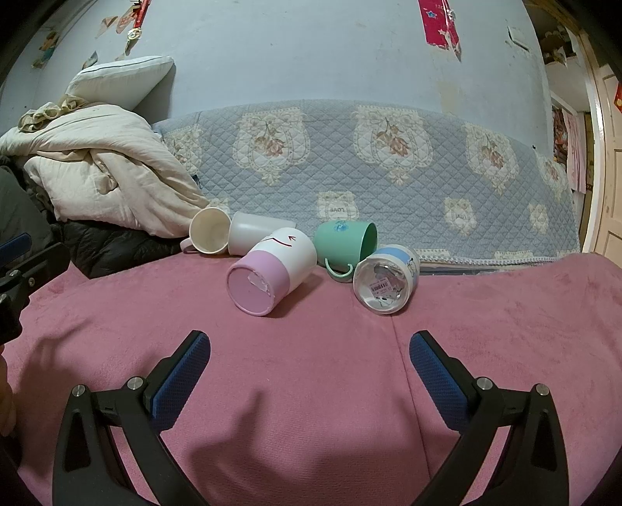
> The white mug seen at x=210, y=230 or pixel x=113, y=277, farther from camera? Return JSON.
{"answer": "white mug seen at x=210, y=230"}
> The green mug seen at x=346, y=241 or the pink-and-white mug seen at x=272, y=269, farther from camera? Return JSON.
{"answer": "green mug"}
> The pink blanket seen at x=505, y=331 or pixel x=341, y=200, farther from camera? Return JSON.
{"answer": "pixel x=341, y=200"}
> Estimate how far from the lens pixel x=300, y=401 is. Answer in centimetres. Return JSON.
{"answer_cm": 16.5}
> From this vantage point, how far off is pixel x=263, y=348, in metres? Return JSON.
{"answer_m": 0.214}
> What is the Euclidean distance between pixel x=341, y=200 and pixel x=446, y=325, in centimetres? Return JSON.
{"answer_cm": 34.7}
